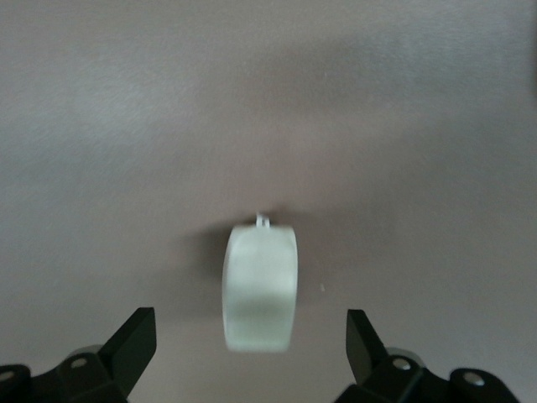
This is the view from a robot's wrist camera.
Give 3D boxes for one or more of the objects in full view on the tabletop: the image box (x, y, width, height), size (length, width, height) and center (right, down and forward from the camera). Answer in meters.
- white tape dispenser: [222, 215, 76, 137], [0.064, 0.036, 0.040], [-0.005, 0.042, 0.177] m

